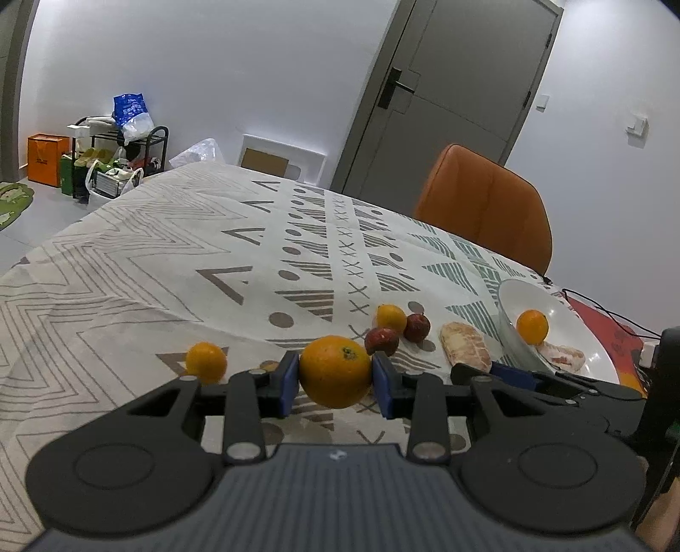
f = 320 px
[request] am i right that the spot at (145, 255) is further from camera than the spot at (121, 151)
Answer yes or no.
[reply] No.
[request] Checking: how far is the spot at (257, 139) from the spot at (121, 151)? Roughly is fine.
[reply] 3 ft.
[request] If I'm looking through this camera, how far away is the spot at (257, 139)? Roughly is fine.
[reply] 5 ft.
[request] camera to the spot at (474, 105) distance pls
Roughly is fine.
[reply] 5 ft.
[request] Looking at this photo, what's the depth of the spot at (247, 47)? Roughly is fine.
[reply] 4 ft.
[request] Does the spot at (216, 285) fall at a range of less than 0.41 ft from the camera? Answer yes or no.
[reply] No.
[request] How far is it from the spot at (145, 255) over to the spot at (247, 47)? Roughly is fine.
[reply] 5 ft.
